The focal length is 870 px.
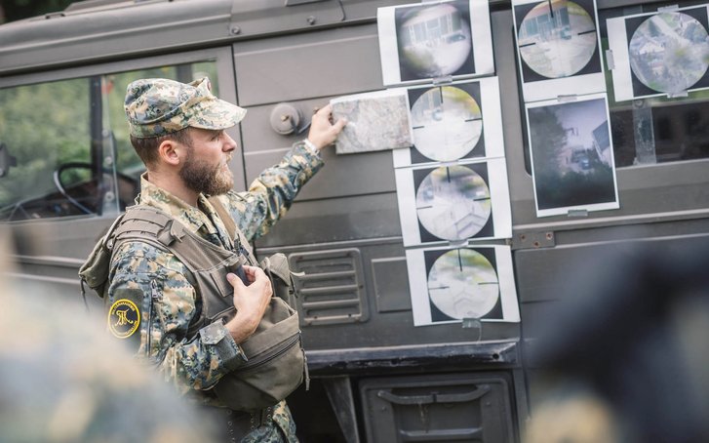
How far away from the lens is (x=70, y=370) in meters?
1.18

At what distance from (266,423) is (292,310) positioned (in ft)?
1.17

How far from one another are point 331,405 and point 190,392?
1.04 meters

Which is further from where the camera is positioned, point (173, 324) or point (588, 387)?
point (173, 324)

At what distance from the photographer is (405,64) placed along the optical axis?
3076 millimetres

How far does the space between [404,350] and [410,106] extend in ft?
2.88

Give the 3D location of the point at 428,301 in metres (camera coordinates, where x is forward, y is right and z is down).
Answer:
(3.14, 0.27, 0.29)

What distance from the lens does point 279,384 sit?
2498 millimetres

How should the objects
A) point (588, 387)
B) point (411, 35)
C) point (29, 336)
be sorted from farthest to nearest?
point (411, 35)
point (588, 387)
point (29, 336)

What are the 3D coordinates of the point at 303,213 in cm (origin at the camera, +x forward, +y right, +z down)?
(325, -19, -3)

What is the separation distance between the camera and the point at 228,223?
9.06 ft

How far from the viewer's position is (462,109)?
3045 mm

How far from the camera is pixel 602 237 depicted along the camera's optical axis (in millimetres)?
2949

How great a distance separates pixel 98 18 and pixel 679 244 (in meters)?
2.29

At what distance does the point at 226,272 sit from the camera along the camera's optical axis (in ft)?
8.27

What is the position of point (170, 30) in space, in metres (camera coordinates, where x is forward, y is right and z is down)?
(3.30, -0.70, -0.72)

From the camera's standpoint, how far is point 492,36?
2.99m

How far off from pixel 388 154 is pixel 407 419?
0.98 m

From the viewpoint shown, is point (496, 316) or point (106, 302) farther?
point (496, 316)

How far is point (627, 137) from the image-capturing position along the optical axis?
9.63ft

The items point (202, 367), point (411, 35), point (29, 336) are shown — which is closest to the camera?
point (29, 336)

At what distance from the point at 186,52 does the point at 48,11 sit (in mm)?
3941

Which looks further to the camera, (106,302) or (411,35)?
(411,35)
